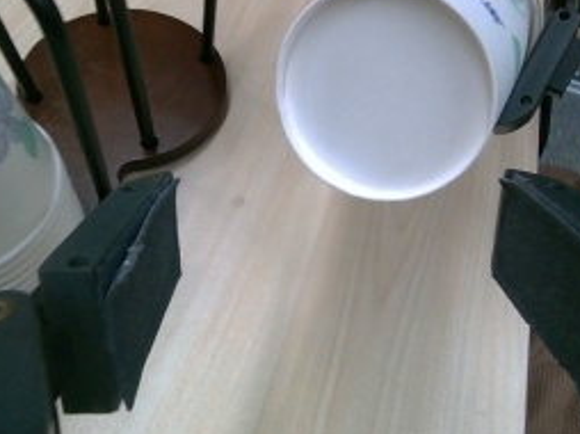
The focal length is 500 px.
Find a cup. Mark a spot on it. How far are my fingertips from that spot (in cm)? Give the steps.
Where the fingertips would meet: pixel (332, 204), depth ≈ 11.4 cm
Cup: pixel (405, 49), depth ≈ 11.2 cm
Ahead = object depth - fingertip depth = 11.2 - 11.4 = -0.2 cm
Right of the fingertips ≈ 1.6 cm
Down from the fingertips ≈ -3.5 cm
Distance = √(ahead² + right² + down²) = √((-0.2)² + 1.6² + (-3.5)²) = 3.9 cm
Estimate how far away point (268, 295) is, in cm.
22.2
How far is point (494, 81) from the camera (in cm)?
10.6
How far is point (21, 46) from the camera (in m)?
0.279
